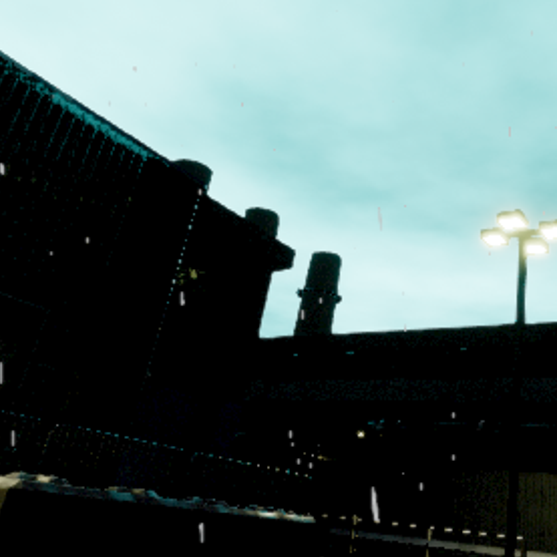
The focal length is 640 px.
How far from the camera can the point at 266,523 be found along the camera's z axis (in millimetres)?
7813

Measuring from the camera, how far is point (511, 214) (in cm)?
1624

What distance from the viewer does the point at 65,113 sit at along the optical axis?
943 centimetres

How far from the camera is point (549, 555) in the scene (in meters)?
19.9
